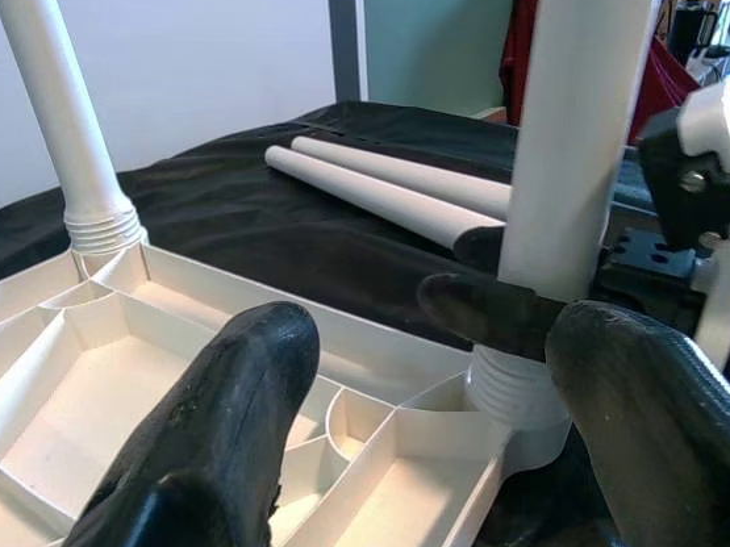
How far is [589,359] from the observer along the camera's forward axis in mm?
85

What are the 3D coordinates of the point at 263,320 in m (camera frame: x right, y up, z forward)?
(-0.017, -0.008, 0.088)

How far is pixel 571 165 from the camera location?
0.614ft

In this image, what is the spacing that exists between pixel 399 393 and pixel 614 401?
23.6cm

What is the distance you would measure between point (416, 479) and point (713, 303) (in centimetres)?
14.7

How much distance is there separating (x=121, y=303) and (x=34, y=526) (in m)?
0.147

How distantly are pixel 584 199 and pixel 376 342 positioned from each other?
0.535ft

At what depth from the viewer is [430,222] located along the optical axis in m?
0.506

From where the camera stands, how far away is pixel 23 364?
1.020ft

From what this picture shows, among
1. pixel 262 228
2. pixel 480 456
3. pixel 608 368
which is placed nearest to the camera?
pixel 608 368

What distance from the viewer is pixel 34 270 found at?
1.325 ft

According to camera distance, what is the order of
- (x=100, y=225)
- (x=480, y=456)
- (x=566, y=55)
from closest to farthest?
(x=566, y=55)
(x=480, y=456)
(x=100, y=225)

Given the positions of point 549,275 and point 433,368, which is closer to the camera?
point 549,275

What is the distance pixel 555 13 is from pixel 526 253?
85 mm

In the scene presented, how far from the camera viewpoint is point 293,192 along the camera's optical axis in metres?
0.636

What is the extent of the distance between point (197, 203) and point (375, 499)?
460 millimetres

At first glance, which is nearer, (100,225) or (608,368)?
(608,368)

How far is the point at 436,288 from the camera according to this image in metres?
0.220

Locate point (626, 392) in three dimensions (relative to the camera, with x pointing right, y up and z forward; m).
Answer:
(0.037, -0.017, 0.072)

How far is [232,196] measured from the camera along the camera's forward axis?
62.7cm

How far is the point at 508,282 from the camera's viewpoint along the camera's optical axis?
218mm

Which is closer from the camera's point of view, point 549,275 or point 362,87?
point 549,275

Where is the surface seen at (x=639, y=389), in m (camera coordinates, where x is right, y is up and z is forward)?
(0.037, -0.016, 0.069)
